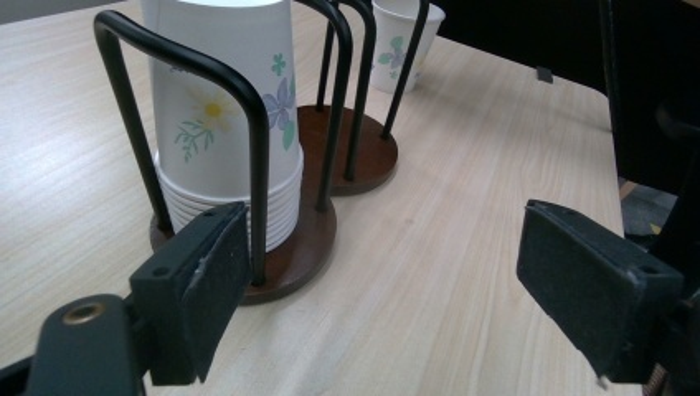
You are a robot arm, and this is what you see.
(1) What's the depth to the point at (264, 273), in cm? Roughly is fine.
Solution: About 18 cm
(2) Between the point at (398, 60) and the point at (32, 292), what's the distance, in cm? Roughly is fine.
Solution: About 33 cm
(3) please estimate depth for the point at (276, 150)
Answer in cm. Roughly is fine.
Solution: About 16 cm
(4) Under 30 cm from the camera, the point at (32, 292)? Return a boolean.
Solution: True
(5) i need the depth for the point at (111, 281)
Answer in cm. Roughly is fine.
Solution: About 19 cm
